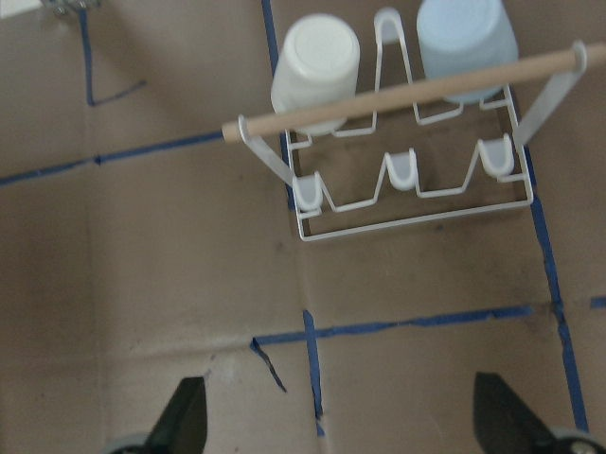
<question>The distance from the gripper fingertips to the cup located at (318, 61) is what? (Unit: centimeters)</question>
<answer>26.6</answer>
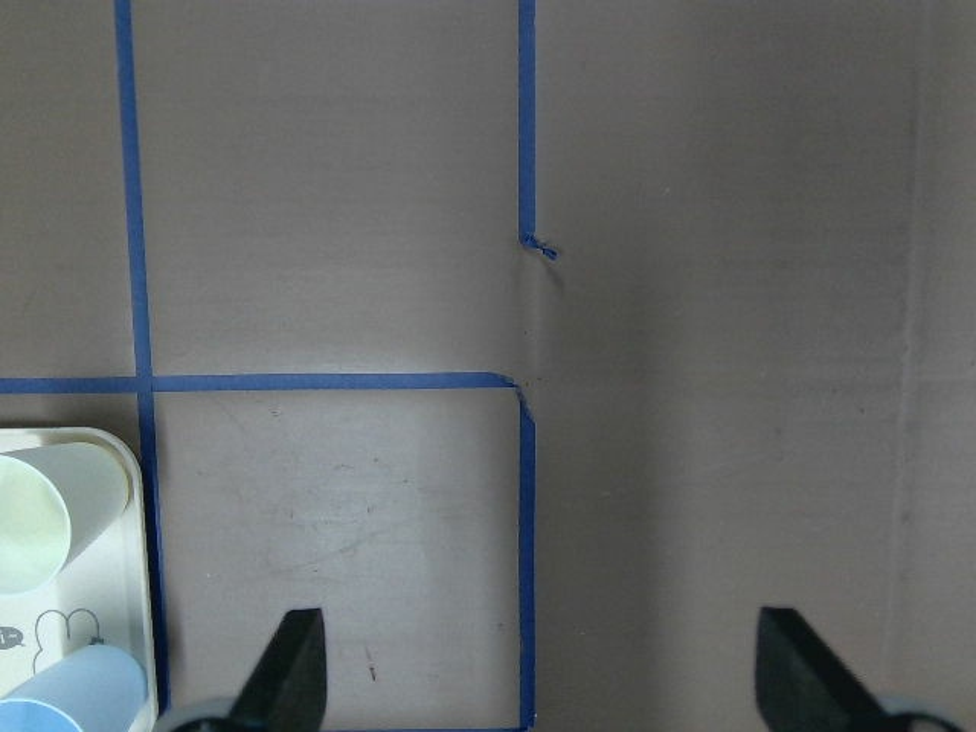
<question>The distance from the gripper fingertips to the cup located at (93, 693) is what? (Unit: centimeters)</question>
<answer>37.4</answer>
